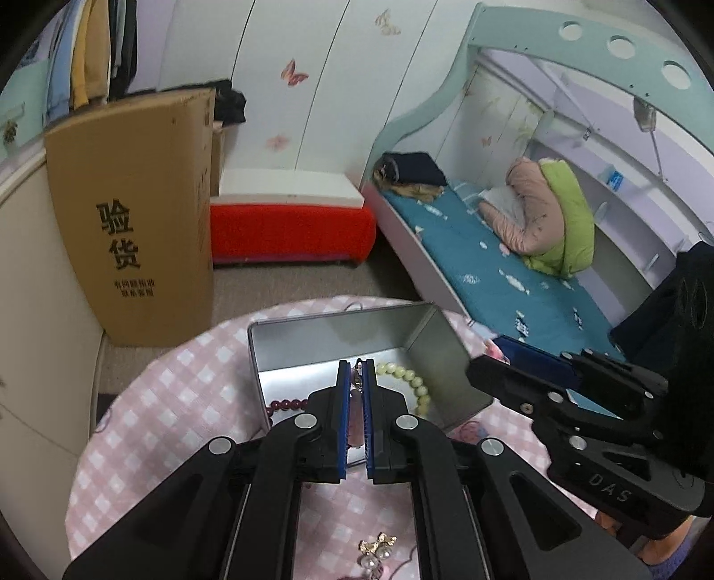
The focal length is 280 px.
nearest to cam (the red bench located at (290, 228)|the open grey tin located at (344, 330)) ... the open grey tin
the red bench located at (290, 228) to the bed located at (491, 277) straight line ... 85.1 centimetres
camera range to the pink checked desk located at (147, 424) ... 14.2 centimetres
